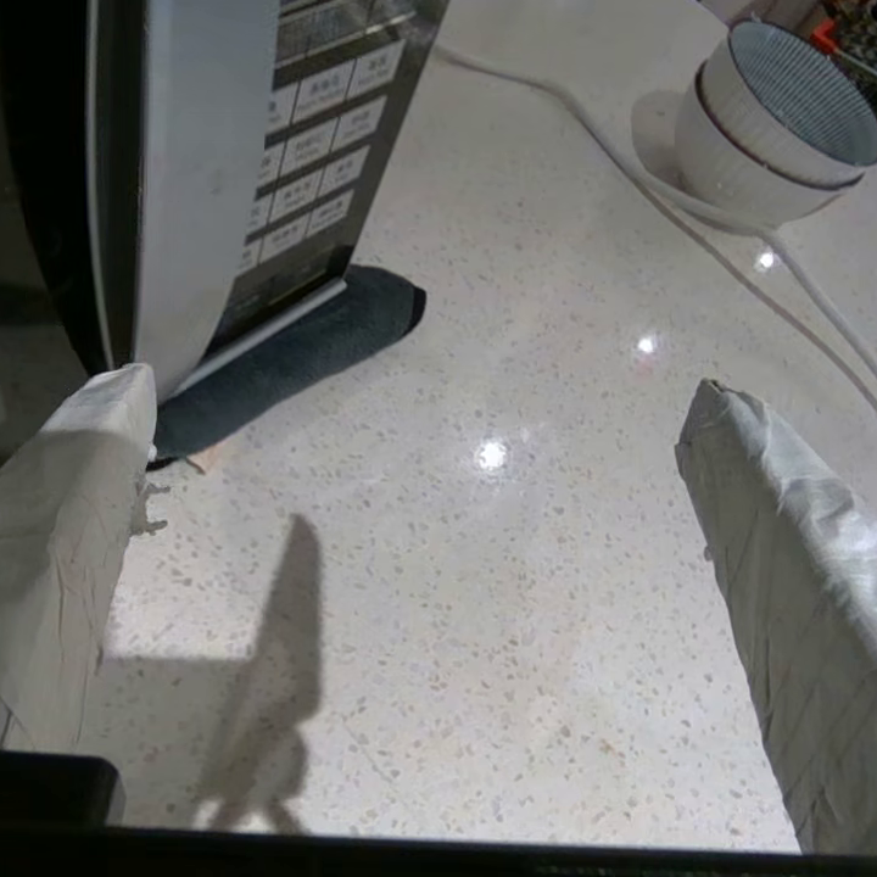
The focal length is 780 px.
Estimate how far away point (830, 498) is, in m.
0.10
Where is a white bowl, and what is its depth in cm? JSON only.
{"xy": [788, 107], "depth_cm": 43.5}
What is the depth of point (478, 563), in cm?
32.7
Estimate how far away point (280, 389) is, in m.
0.33
